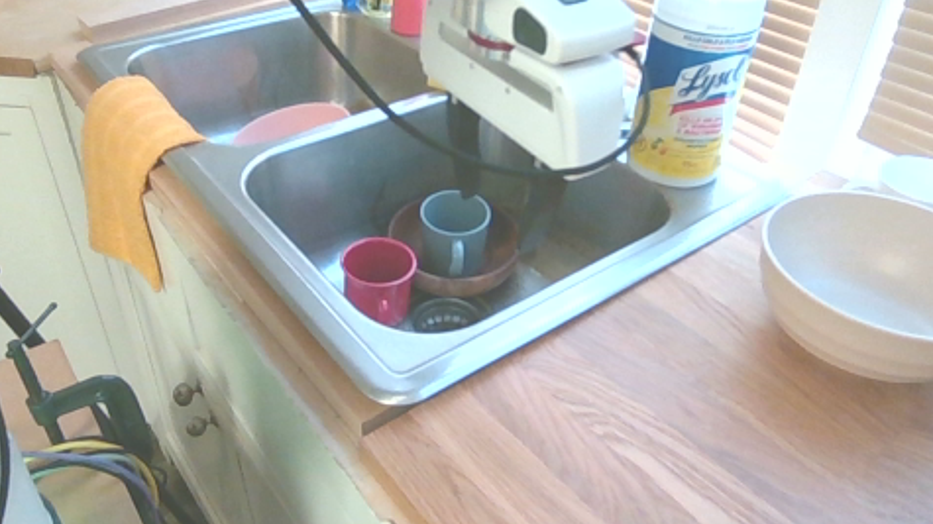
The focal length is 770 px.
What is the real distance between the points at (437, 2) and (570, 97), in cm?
16.3
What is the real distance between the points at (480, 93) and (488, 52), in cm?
3.3
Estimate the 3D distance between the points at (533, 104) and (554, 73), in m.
0.04
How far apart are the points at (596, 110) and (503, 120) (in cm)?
8.8
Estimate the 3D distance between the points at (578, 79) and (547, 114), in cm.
4.3
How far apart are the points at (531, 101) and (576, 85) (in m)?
0.05
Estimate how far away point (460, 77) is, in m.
0.58
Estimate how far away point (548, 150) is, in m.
0.51
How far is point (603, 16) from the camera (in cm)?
46.1
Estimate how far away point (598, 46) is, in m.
0.46
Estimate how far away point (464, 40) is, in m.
0.56
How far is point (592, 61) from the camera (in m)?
0.47
